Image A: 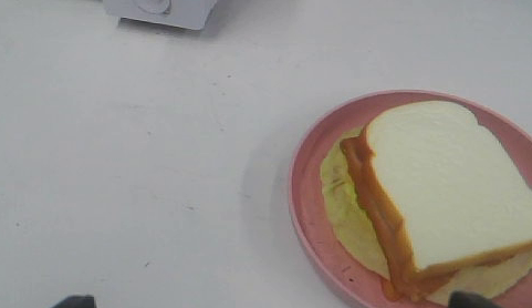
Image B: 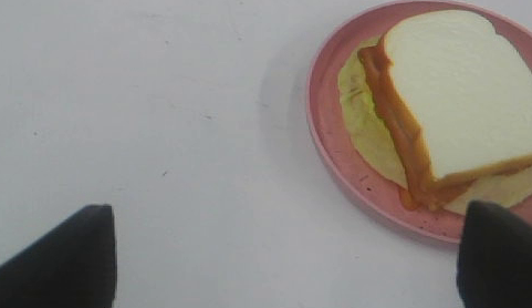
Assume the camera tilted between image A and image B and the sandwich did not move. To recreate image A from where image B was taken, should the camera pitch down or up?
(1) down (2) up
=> (2) up
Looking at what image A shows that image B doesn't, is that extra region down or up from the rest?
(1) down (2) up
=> (2) up
